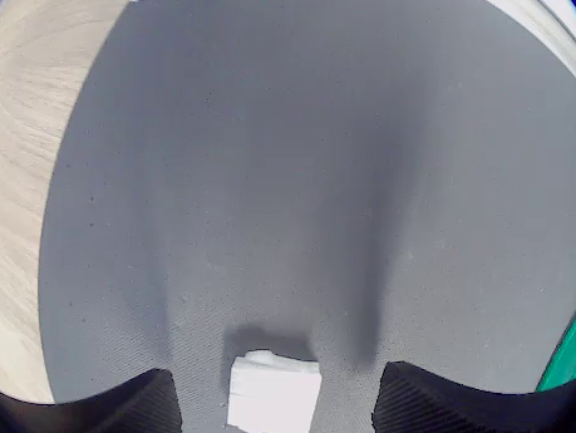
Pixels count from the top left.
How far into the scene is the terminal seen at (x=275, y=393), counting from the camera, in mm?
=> 83
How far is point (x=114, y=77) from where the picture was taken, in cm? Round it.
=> 10
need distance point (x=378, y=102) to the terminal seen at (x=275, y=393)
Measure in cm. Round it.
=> 9
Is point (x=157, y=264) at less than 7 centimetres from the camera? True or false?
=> False
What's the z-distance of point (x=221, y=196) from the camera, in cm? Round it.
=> 10
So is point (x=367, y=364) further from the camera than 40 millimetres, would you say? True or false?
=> True
